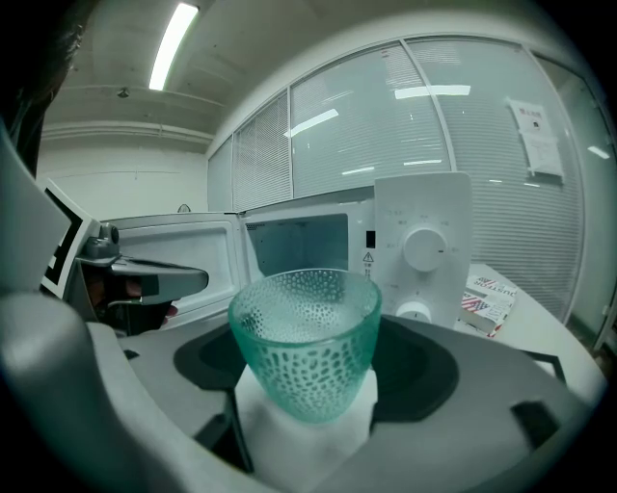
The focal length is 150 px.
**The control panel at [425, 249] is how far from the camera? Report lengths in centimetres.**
Somewhere near 10.6 cm.

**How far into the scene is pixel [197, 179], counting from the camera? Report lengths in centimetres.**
Somewhere near 225.1 cm.

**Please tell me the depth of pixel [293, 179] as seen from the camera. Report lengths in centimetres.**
It's 112.4 cm away.

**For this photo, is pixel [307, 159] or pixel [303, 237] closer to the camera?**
Pixel [303, 237] is the nearer one.

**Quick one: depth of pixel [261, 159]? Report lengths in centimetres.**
It's 133.9 cm away.

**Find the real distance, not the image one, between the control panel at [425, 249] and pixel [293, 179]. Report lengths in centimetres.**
Just about 117.2 cm.

